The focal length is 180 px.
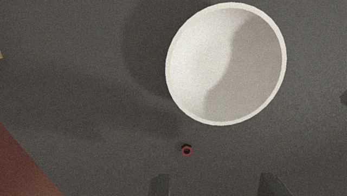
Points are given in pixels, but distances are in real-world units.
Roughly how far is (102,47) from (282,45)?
13.0cm

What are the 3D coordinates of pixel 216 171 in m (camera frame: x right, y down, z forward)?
(0.043, 0.074, 0.178)

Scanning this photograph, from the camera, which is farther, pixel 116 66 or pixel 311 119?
pixel 311 119

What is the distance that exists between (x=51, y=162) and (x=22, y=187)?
414 mm

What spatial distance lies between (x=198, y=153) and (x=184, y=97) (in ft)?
0.21

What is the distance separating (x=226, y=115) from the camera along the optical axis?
0.14 meters

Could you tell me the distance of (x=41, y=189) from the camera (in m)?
0.48

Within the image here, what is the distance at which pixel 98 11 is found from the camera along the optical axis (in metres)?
0.13

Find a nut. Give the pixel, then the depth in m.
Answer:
(188,152), 0.167 m

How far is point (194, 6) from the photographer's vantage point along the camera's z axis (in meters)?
0.13

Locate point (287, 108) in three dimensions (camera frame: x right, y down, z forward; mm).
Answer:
(103, 10, 159)

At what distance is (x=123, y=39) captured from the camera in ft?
0.45

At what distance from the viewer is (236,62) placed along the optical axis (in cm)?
14.1

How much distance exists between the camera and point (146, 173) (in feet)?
0.58

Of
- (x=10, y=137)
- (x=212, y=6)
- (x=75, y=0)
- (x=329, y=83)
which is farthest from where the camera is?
(x=10, y=137)

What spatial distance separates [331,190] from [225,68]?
0.18 meters

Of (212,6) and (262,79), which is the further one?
(262,79)

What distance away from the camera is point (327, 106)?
0.16 m

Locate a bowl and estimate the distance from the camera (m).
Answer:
(225, 64), 0.141 m
